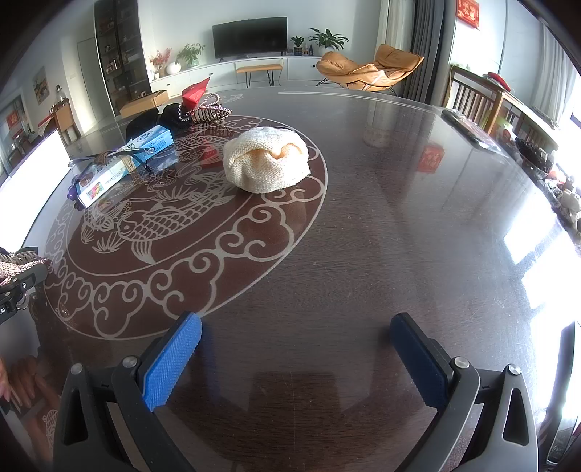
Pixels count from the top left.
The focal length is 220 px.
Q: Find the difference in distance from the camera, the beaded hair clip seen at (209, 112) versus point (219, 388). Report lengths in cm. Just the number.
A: 17.4
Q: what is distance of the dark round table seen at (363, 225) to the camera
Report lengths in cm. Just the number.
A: 15.9
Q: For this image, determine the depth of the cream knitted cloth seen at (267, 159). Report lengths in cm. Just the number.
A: 13.6
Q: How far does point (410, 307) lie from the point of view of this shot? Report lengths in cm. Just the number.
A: 12.0
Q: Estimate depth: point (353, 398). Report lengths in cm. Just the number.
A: 9.1
